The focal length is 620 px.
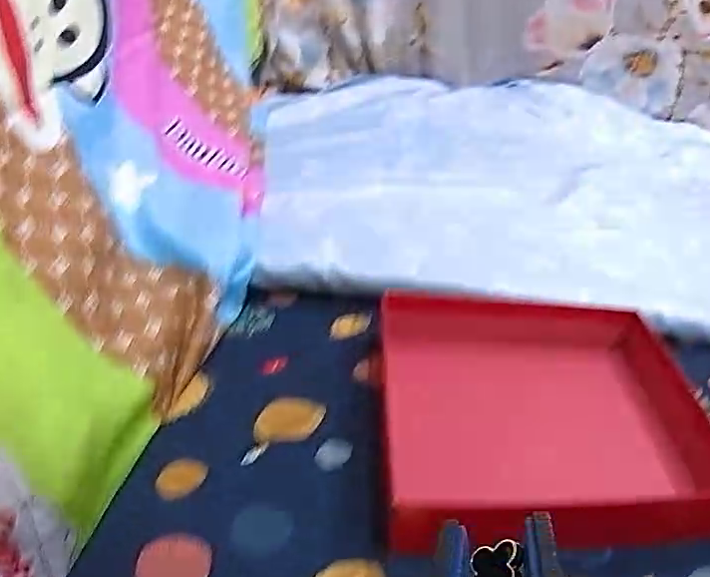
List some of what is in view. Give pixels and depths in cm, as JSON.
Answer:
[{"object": "red tray", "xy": [544, 417], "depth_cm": 46.1}]

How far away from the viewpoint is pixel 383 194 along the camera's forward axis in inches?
29.02

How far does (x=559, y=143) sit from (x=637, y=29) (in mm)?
346

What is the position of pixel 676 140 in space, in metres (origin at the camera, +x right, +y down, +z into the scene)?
(0.653, -0.333, 1.139)

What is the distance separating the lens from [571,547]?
0.341m

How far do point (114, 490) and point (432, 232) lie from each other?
1.393 ft

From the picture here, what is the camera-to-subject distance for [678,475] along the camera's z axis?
39.9 cm

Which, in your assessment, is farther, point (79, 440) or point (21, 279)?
point (21, 279)

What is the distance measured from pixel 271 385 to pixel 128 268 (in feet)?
0.547

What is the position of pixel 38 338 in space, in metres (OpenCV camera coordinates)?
(-0.210, 0.025, 0.364)

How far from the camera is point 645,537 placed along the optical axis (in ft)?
1.105

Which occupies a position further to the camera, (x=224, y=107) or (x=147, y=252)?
(x=224, y=107)

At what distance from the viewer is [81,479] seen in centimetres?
34.3

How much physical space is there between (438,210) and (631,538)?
460mm

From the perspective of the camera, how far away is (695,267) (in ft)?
2.195

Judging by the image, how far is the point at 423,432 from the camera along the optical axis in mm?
440

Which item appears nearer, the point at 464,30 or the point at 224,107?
the point at 224,107

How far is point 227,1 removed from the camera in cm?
81.4
